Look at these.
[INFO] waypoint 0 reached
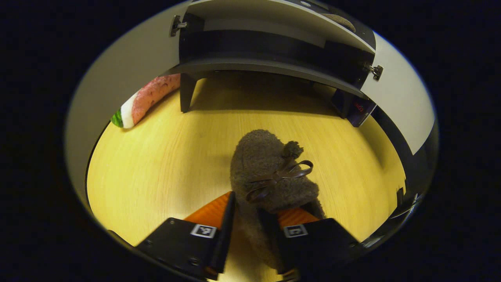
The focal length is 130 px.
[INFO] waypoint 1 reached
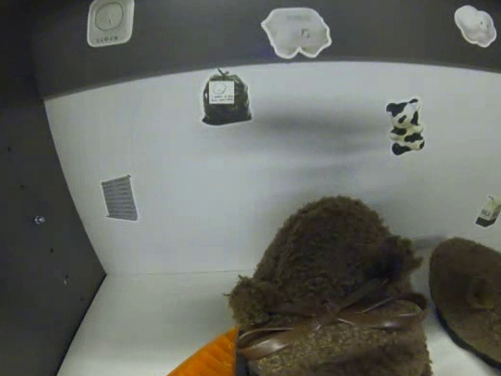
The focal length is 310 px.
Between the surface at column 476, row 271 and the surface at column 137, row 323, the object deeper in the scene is the surface at column 137, row 323.
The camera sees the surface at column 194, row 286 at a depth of 26.5cm.
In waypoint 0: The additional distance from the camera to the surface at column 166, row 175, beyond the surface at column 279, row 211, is 4.9cm.
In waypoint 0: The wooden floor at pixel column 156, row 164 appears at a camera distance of 14.0cm.
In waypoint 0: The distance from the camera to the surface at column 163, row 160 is 14.6cm.
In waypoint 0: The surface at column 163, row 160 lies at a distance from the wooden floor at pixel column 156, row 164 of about 1.4cm.
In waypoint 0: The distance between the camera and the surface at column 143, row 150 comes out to 14.9cm.
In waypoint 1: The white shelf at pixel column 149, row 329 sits 21.6cm from the camera.
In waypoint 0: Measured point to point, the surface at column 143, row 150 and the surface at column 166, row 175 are 7.5cm apart.
